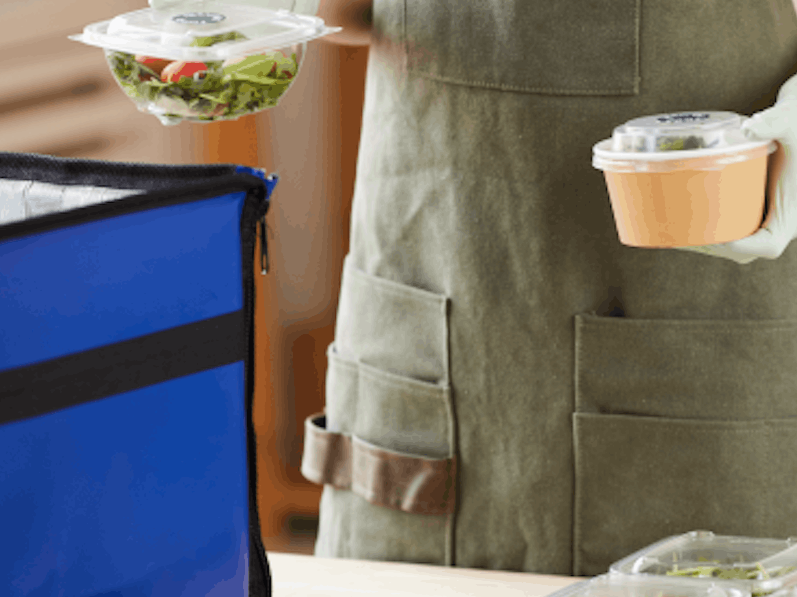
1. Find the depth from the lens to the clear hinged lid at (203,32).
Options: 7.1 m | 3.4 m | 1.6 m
1.6 m
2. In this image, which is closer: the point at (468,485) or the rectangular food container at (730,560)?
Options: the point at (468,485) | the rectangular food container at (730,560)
the rectangular food container at (730,560)
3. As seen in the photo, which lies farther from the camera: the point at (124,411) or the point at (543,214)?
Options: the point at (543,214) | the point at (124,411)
the point at (543,214)
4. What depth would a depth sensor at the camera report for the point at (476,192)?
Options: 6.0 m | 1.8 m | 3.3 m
1.8 m
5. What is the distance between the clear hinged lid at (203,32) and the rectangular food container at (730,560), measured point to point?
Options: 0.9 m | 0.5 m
0.5 m
